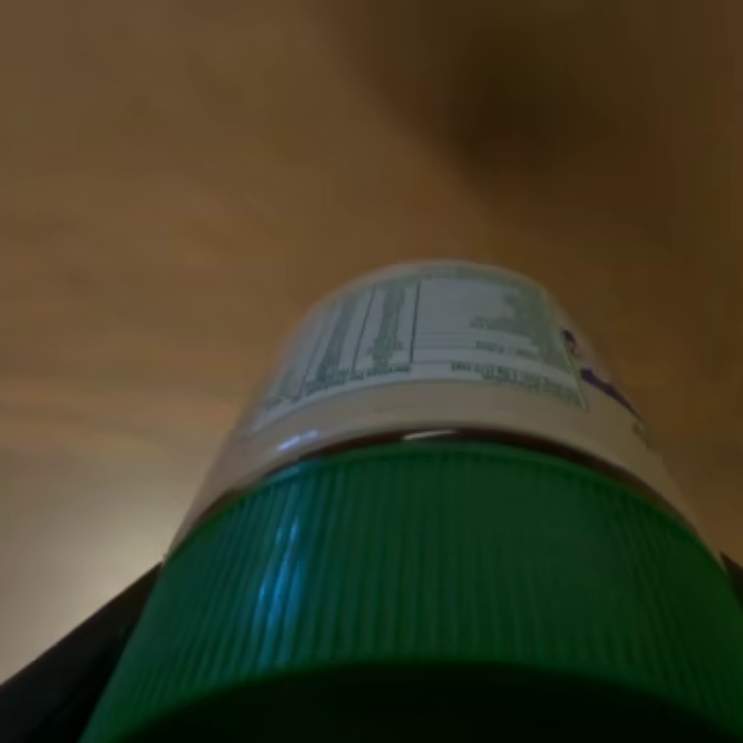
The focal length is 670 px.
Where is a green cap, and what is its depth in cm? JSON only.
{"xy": [453, 585], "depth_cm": 5.2}
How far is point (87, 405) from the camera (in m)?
0.274
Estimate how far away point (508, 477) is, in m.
0.063
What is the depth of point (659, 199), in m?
0.298
